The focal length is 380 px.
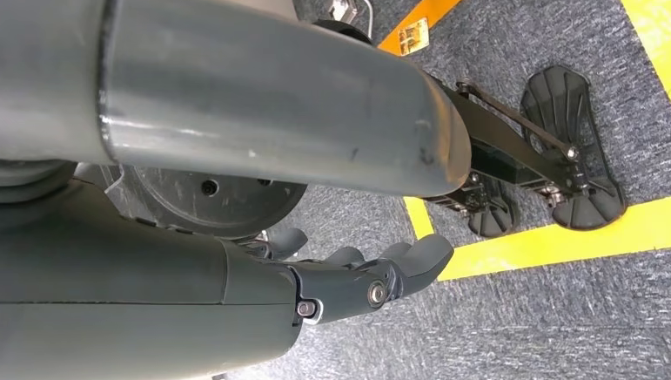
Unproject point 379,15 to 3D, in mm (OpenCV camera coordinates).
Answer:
(110, -440, 943)

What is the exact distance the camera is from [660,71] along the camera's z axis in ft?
1.595

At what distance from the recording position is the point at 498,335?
2.551 ft

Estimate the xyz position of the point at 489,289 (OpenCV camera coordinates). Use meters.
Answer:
(0.324, 0.210, 0.781)

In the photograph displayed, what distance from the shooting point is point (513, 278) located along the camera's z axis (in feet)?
2.382

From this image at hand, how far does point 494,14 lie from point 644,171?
360mm

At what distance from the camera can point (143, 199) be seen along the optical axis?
226 mm

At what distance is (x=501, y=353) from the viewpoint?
2.542 ft

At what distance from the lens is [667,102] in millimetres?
484

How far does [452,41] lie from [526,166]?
38.8 cm

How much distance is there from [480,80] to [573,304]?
433mm

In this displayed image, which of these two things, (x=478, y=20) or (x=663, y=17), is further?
(x=478, y=20)

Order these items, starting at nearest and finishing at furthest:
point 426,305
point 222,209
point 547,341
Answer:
point 222,209, point 547,341, point 426,305

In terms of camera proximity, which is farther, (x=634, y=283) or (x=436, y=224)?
(x=436, y=224)

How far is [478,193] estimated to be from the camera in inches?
27.86

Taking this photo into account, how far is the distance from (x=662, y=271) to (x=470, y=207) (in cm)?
28.9

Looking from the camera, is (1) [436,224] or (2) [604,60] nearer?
(2) [604,60]

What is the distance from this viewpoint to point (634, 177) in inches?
20.70

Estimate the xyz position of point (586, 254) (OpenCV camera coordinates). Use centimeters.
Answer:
(40.7, 10.5, 60.0)

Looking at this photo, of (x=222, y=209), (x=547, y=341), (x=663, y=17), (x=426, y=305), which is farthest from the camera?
(x=426, y=305)

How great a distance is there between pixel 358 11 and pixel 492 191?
0.620 metres

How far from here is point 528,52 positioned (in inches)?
24.74

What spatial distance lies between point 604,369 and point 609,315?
3.80 inches
